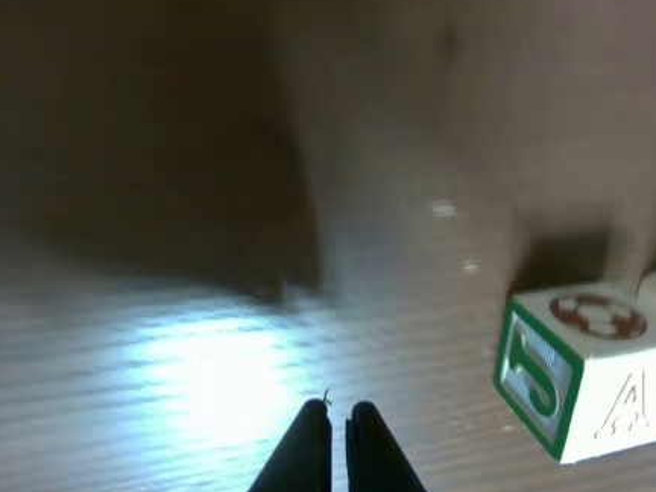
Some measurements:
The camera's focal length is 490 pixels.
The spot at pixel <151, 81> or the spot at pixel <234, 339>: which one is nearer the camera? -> the spot at pixel <151, 81>
